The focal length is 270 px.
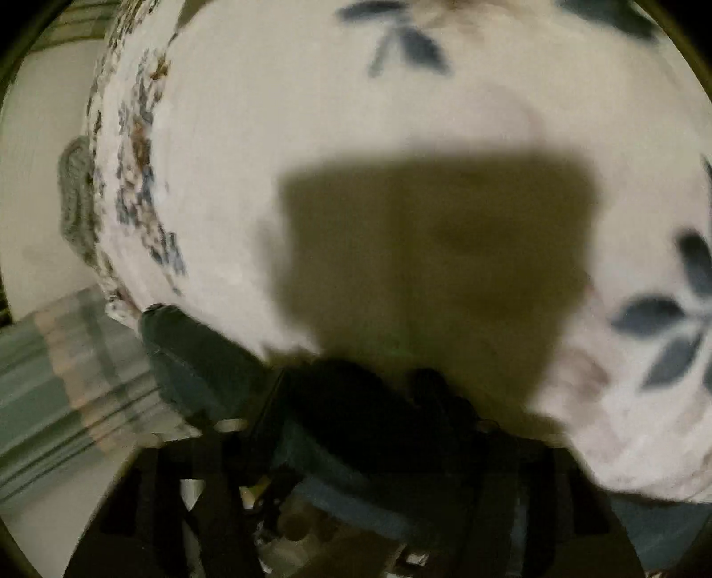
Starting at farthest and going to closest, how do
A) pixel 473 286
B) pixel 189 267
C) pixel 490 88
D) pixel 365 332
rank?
pixel 189 267 → pixel 365 332 → pixel 473 286 → pixel 490 88

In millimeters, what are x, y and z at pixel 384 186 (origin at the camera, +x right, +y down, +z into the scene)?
(11, -43, 95)

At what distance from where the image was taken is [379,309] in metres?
0.118

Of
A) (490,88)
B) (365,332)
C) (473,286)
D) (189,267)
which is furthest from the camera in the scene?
(189,267)

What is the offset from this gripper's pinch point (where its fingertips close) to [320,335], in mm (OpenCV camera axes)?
(-19, -20, 14)

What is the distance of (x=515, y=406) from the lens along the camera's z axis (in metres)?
0.104

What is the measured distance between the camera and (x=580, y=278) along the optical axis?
71mm

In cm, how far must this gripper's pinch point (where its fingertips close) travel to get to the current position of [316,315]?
3.8

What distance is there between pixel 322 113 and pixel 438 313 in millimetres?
96

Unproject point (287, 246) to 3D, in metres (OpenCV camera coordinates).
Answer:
(-0.033, -0.028, 0.130)

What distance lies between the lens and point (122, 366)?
991 mm

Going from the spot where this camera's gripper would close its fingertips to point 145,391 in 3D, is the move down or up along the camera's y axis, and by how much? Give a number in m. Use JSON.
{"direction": "down", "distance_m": 0.441}

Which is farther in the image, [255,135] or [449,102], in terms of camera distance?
[255,135]

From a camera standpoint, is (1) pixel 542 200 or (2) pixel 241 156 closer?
(1) pixel 542 200

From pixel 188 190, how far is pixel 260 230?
0.083 m

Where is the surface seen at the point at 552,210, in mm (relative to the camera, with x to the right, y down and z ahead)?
(64, -30, 68)

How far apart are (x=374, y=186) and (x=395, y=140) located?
0.066 feet

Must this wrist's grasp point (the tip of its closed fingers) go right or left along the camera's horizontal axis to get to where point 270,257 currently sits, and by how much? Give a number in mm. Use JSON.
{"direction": "left", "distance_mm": 45}

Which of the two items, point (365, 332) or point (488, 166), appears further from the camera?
point (365, 332)

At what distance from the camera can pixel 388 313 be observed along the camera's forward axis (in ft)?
0.384

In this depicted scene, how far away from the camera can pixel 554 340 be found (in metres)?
0.085

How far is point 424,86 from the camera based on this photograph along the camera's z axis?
0.072 m

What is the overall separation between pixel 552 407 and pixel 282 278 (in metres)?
0.150

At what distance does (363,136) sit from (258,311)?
119mm

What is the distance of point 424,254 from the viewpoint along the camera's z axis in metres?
0.099

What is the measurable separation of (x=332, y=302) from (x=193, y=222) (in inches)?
4.93

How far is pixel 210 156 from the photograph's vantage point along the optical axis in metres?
0.135
